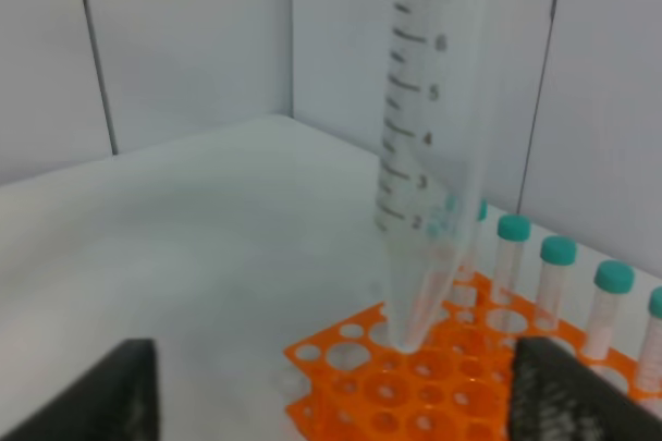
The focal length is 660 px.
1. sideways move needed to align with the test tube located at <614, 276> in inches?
Right: 8.1 inches.
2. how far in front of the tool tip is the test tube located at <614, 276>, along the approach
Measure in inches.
11.4 inches.
